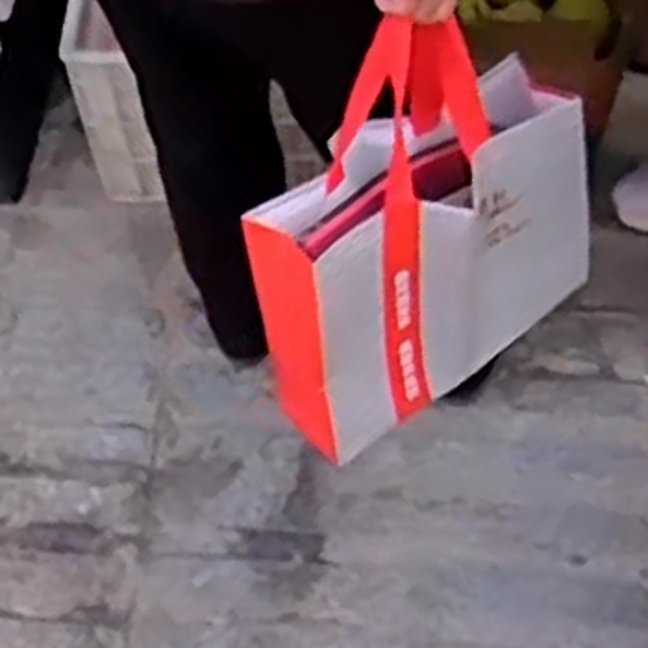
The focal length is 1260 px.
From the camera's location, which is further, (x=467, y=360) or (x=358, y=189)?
(x=467, y=360)

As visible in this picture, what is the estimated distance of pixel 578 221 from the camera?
127.6 cm

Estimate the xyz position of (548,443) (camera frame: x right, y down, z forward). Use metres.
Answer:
(0.274, 0.146, 1.574)

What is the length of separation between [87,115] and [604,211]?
2.353 feet

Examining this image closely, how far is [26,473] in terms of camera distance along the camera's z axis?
1.620 metres

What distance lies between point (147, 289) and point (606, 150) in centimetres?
67.7

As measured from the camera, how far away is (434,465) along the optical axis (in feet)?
5.171

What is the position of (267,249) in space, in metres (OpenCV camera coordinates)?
(-0.050, -0.066, 1.114)

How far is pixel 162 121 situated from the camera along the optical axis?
1.324 m

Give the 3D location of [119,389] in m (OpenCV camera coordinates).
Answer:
(-0.275, 0.089, 1.679)

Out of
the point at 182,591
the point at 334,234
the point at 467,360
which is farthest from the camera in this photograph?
the point at 182,591

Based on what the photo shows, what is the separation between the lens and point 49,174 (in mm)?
1904

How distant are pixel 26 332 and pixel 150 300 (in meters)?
0.180

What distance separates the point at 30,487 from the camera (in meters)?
1.606

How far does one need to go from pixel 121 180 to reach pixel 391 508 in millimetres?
628

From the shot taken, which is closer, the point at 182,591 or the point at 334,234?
the point at 334,234

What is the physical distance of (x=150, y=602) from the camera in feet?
4.971

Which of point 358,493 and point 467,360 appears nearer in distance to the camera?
point 467,360

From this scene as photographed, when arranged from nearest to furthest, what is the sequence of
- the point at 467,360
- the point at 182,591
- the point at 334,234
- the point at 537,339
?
the point at 334,234 < the point at 467,360 < the point at 182,591 < the point at 537,339

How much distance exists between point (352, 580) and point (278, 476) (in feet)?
0.547

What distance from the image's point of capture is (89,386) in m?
1.685

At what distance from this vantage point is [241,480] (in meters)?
1.588

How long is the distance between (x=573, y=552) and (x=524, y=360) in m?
0.280
